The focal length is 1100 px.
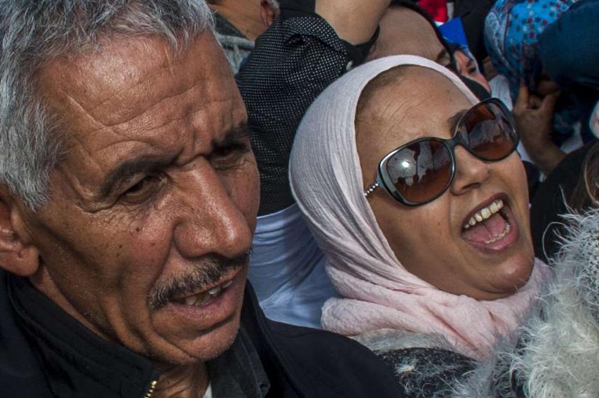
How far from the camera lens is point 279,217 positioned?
2830 millimetres

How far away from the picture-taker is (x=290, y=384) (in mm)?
1709

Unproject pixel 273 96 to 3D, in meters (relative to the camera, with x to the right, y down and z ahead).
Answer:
(-0.06, -0.25, 2.73)

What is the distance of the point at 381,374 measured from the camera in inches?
72.9

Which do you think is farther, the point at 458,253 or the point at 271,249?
the point at 271,249

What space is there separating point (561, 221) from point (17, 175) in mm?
1609

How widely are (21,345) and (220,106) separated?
459mm

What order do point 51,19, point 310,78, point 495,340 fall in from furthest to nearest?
point 310,78 > point 495,340 > point 51,19

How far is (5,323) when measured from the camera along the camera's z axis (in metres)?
1.64

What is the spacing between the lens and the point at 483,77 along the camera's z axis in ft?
15.8

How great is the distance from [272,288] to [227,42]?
1011mm

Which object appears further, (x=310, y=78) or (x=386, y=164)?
(x=310, y=78)

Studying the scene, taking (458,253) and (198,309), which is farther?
(458,253)

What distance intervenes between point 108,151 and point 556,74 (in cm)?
238

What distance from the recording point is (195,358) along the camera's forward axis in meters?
1.60

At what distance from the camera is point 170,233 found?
158 centimetres

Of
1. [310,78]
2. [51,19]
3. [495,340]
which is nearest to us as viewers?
[51,19]

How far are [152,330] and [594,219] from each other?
65 centimetres

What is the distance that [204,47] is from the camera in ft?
5.32

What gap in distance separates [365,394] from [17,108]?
0.72 meters

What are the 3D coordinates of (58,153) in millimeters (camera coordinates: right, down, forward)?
(-341, -64, 1537)

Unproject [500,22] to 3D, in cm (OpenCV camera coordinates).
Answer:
(72, -63, 397)

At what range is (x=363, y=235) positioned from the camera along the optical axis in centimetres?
232
